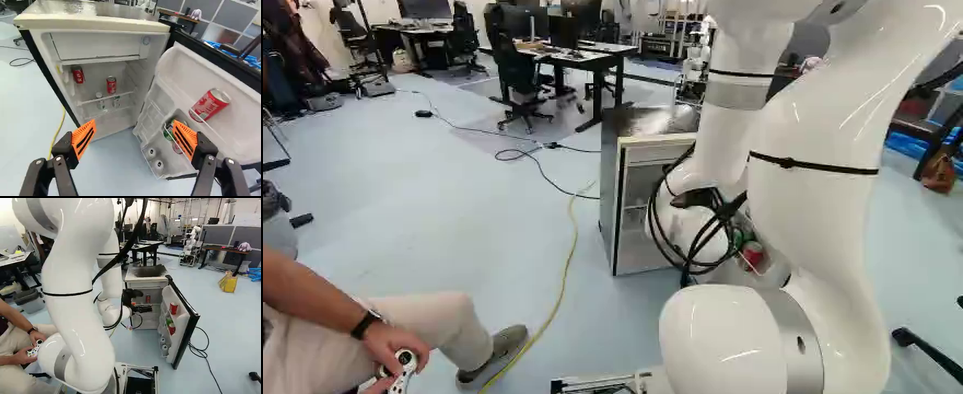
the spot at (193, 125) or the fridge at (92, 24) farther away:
The spot at (193, 125).
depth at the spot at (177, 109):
37 cm.
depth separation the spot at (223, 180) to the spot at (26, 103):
81 cm.
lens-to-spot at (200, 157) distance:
11 cm.
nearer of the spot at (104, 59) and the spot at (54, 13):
The spot at (54, 13).
